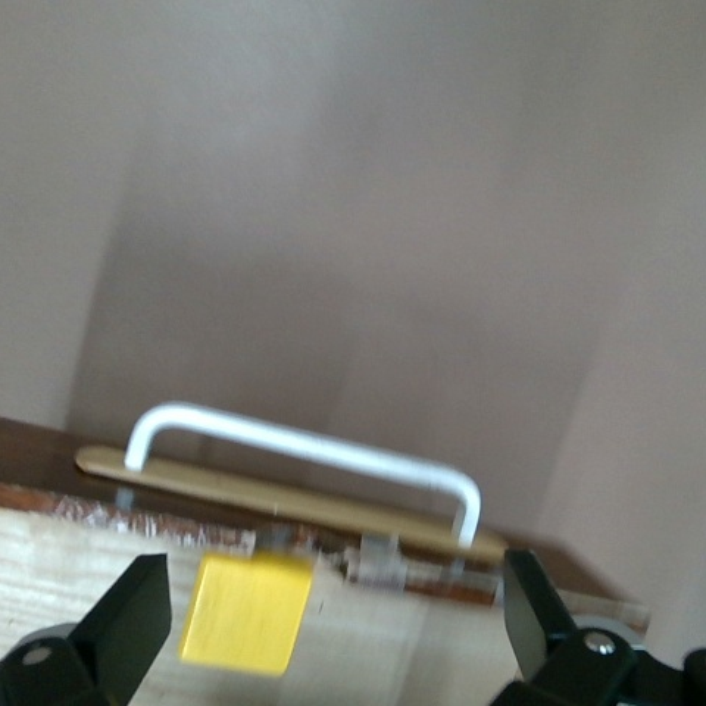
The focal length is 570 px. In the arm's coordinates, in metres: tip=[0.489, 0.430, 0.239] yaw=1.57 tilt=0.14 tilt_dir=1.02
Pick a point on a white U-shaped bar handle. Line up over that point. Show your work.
White U-shaped bar handle: pixel (362, 459)
Going straight down, the gripper lands at: (322, 448)
Gap right in the image ≈ 0.018 m
Gap up in the image ≈ -0.006 m
Image right, in the arm's axes = (cos(yaw), sin(yaw)) = (cos(1.57), sin(1.57)) = (0.001, 1.000)
Image up, in the arm's axes = (-sin(yaw), cos(yaw)) = (-1.000, 0.001)
Move = gap right × image right + gap up × image up = 0.018 × (0.001, 1.000) + (-0.006) × (-1.000, 0.001) = (0.006, 0.018) m
New position = tip + move = (0.489, 0.430) + (0.006, 0.018) = (0.495, 0.448) m
Distance to move = √(0.006² + 0.018²) = 0.019 m
Lined up already (within 0.02 m)? 0.019 < 0.02, so yes
